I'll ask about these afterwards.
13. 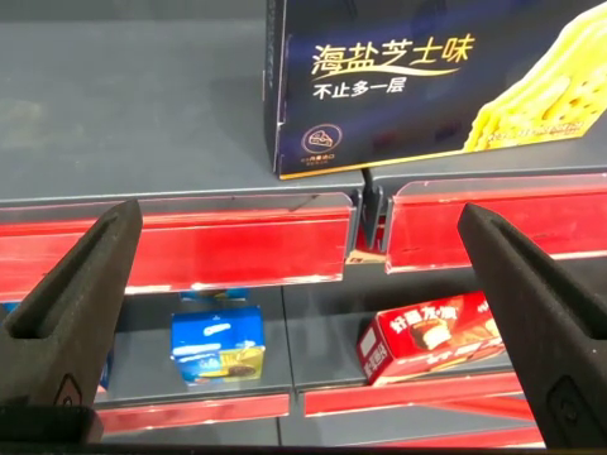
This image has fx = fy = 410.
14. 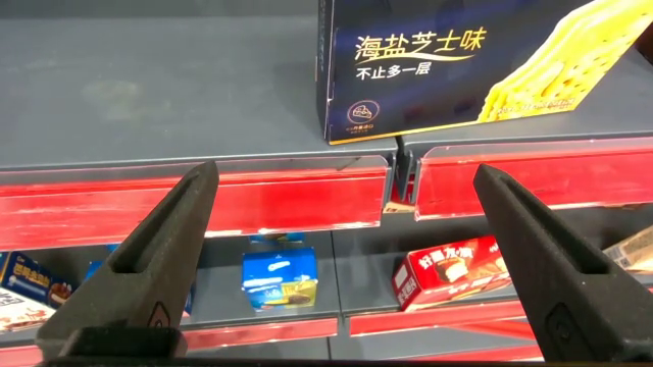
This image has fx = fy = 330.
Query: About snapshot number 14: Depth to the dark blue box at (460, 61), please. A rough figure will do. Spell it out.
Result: one hundred fifty-nine millimetres
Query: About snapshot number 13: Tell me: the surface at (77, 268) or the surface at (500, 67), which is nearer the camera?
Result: the surface at (77, 268)
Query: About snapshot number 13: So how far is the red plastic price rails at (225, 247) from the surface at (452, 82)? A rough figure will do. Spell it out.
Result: one hundred eighteen millimetres
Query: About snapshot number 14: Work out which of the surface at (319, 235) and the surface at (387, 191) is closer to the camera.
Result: the surface at (387, 191)
